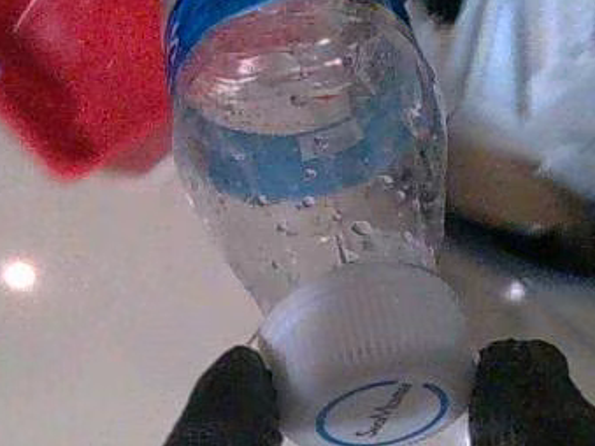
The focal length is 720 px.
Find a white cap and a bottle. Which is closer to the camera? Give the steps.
White cap: at (367, 350), depth ≈ 9.2 cm
Bottle: at (311, 136), depth ≈ 12.1 cm
Depths: 9.2 < 12.1
Answer: white cap
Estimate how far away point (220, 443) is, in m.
0.07
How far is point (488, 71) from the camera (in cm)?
41.7
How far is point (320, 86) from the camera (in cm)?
12.2
